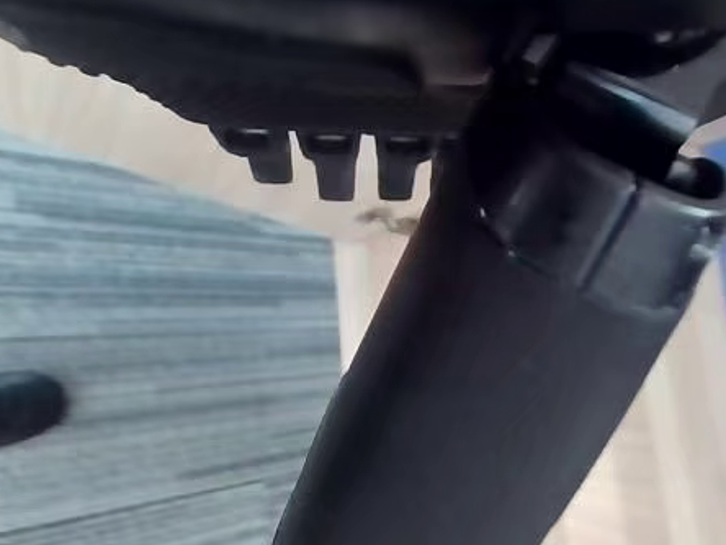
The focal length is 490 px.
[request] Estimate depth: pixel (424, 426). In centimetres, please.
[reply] roughly 5.7 centimetres
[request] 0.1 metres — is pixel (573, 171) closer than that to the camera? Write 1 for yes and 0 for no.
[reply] 1
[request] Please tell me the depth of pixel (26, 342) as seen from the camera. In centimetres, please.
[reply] roughly 54.6 centimetres
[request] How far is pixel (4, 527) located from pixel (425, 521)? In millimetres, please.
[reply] roughly 610 millimetres
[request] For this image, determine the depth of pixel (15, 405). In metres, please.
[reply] roughly 0.519 metres
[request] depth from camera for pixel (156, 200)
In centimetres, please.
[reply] roughly 63.6 centimetres
